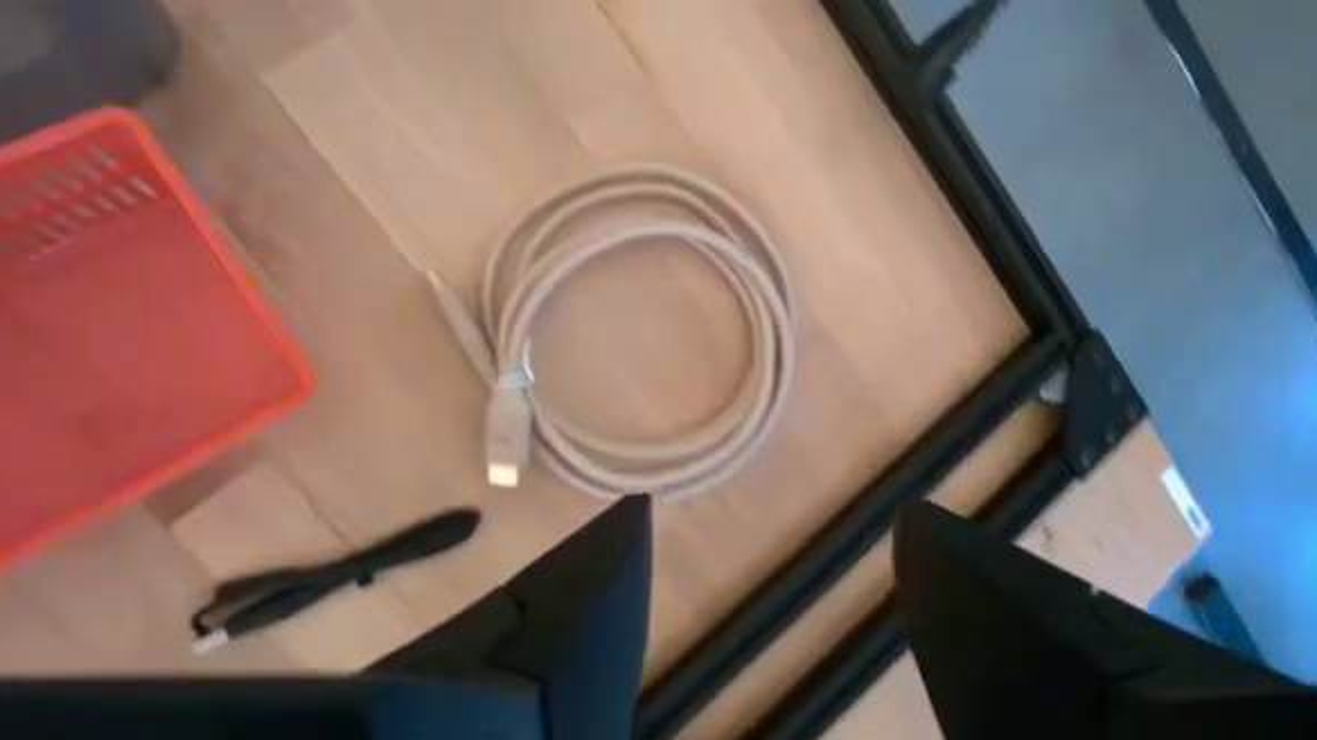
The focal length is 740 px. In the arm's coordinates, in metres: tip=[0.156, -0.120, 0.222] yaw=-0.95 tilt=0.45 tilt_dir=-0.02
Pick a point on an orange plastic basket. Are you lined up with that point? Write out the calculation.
Orange plastic basket: at (152, 368)
Spot straight below the gripper: (590, 441)
Offset right in the picture ~ -0.174 m
Offset up in the picture ~ 0.032 m
Picture right, in the arm's axes = (cos(yaw), sin(yaw)) = (cos(-0.95), sin(-0.95)) = (0.582, -0.813)
Picture up, in the arm's axes = (-sin(yaw), cos(yaw)) = (0.813, 0.582)
Move = offset right * picture right + offset up * picture up = -0.174 * (0.582, -0.813) + 0.032 * (0.813, 0.582) = (-0.075, 0.160) m
New position = tip + move = (0.156, -0.120) + (-0.075, 0.160) = (0.081, 0.040) m
Distance to move = sqrt((-0.075)**2 + 0.160**2) = 0.177 m
Lined up (within 0.02 m)? 0.177 >= 0.02, so no
